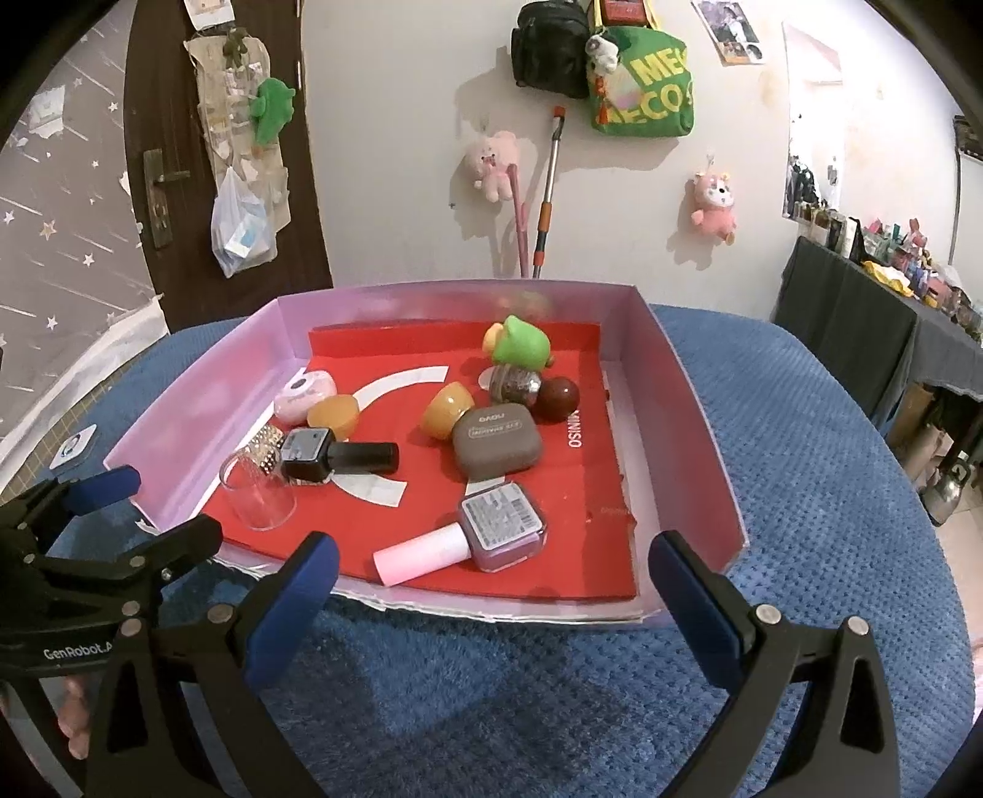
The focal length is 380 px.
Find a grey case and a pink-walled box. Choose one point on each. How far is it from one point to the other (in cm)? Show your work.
Grey case: at (498, 439), depth ≈ 20.4 cm
Pink-walled box: at (682, 406), depth ≈ 15.7 cm
Offset in the image plane ≈ 8.6 cm
Depth offset = 20.4 - 15.7 = 4.7 cm
Total distance = √(offset in the image plane² + depth offset²) = √(8.6² + 4.7²) = 9.8 cm
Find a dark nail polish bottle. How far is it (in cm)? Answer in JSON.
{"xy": [338, 458], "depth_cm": 20.6}
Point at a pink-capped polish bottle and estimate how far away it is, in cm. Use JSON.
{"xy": [473, 538], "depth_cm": 15.5}
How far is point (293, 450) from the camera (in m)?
0.202
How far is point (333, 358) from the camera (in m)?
0.318
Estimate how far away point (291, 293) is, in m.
1.125
